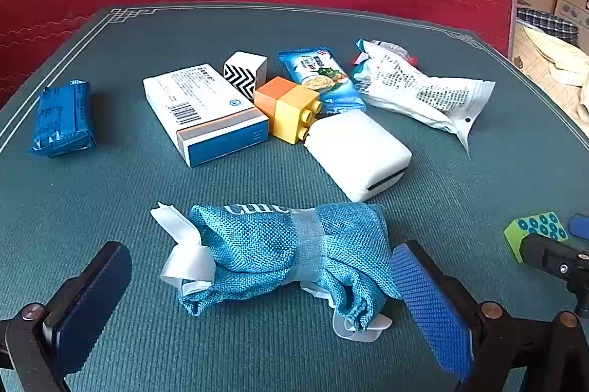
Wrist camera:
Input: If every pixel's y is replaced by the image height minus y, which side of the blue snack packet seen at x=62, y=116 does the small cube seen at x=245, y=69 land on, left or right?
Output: Right
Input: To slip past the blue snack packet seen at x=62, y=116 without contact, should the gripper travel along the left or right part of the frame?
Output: Right
